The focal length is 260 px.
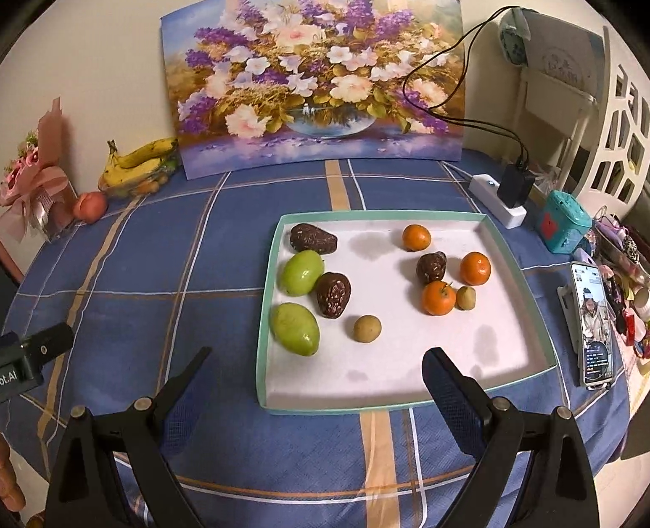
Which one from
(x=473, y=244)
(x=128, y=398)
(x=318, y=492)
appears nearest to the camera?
(x=318, y=492)

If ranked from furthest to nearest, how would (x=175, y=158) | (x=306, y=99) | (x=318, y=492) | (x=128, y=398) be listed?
(x=175, y=158), (x=306, y=99), (x=128, y=398), (x=318, y=492)

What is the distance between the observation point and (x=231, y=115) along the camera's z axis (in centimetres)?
40.6

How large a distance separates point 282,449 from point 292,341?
3.79 inches

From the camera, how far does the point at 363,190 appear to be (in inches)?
15.31

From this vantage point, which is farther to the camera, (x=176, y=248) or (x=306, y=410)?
(x=176, y=248)

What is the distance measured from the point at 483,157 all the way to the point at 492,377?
0.542 meters

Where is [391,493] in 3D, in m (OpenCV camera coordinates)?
(0.055, 0.181, 0.139)

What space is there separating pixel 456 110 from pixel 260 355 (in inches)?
21.53

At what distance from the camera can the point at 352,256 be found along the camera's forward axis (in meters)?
0.305

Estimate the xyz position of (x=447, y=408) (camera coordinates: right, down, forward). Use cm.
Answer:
(4.6, 5.3, 7.7)

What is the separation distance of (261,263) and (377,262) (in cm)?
13.8

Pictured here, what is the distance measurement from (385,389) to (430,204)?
0.286 m

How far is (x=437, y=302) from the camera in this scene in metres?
0.231

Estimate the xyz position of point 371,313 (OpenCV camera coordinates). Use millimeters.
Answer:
(47, 50, 254)

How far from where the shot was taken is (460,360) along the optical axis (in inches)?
8.39

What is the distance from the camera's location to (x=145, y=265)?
1.035 feet

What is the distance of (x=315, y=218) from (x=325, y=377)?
0.193 metres

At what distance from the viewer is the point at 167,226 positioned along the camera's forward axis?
368 mm

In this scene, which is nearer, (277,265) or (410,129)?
(277,265)

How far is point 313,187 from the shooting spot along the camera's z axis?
0.403 metres

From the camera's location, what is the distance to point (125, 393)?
19.2cm

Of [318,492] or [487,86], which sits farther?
[487,86]
